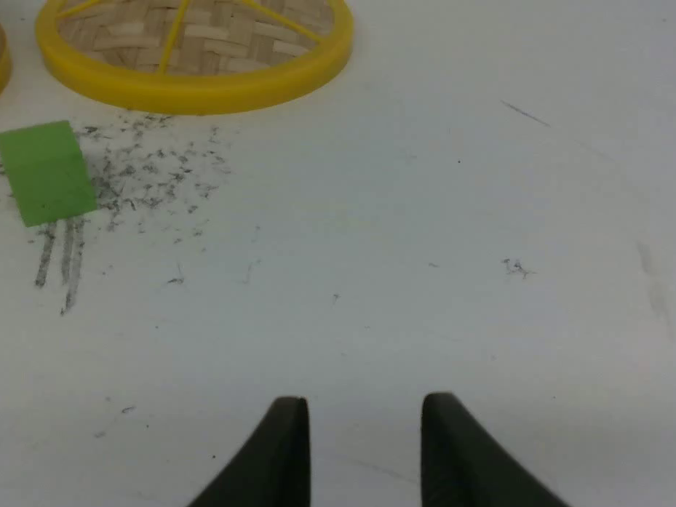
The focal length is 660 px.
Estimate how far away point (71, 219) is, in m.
0.330
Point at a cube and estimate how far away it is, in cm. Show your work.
Pixel: (41, 151)
Edges: (32, 126), (62, 218)
Span in the image = sqrt((62 - 32)^2 + (218 - 126)^2) = 97 px
Actual span ≈ 4.6 cm
Depth = focal length * actual span / span in the image = 660 * 4.6 / 97 = 31.3 cm
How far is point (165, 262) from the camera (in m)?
0.311
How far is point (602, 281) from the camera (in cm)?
31.4
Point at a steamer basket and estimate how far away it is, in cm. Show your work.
Pixel: (189, 57)
Edges: (44, 57), (348, 57)
Span in the image = 348 - 44 = 304 px
Actual span ≈ 19.8 cm
Depth = focal length * actual span / span in the image = 660 * 19.8 / 304 = 43.0 cm
